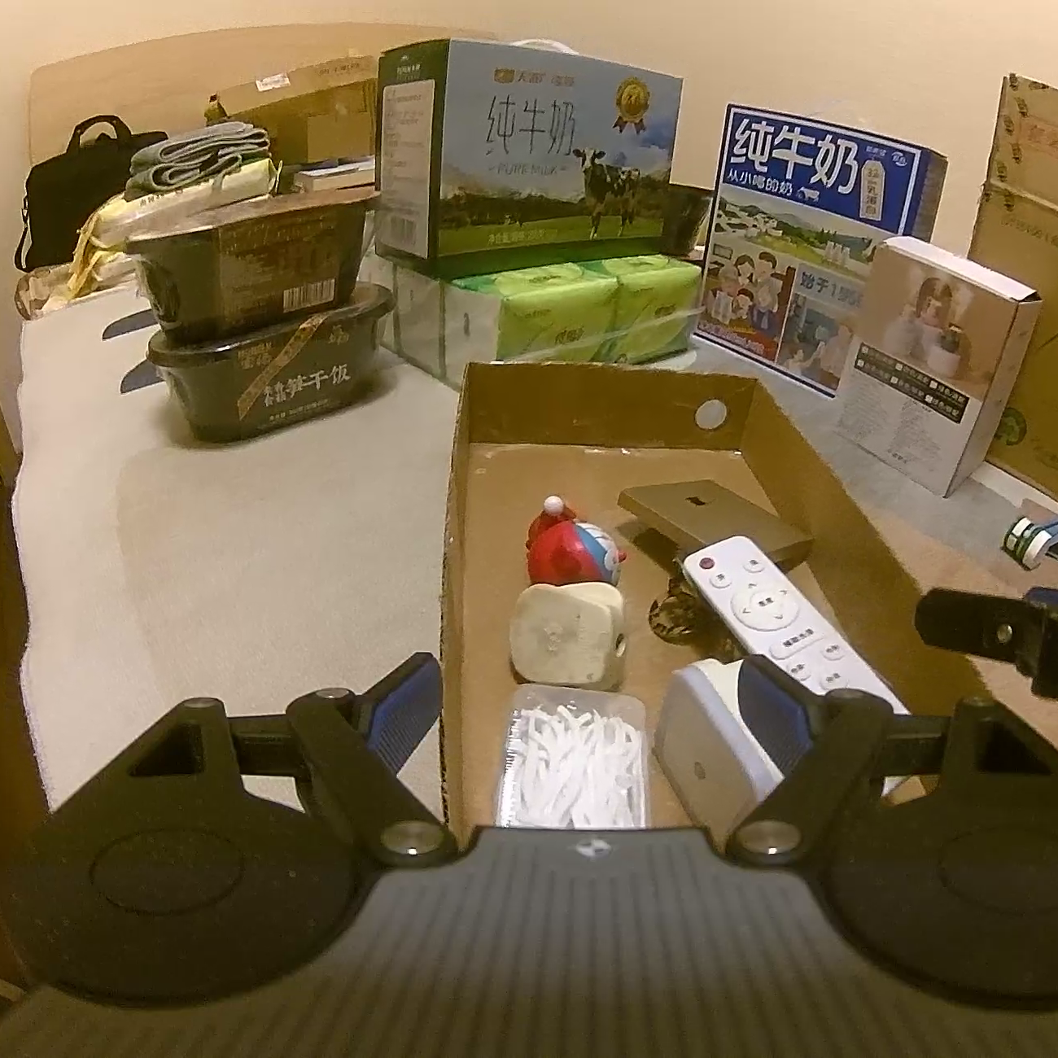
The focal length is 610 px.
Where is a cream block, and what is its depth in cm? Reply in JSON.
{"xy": [564, 636], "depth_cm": 24.8}
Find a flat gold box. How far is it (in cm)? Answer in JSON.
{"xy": [714, 513], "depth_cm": 34.9}
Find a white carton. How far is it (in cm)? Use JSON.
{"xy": [934, 367], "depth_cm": 41.8}
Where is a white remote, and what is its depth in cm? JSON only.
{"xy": [771, 611], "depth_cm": 25.6}
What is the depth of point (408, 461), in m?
0.404
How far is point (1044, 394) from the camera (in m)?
0.454
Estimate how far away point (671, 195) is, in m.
0.610
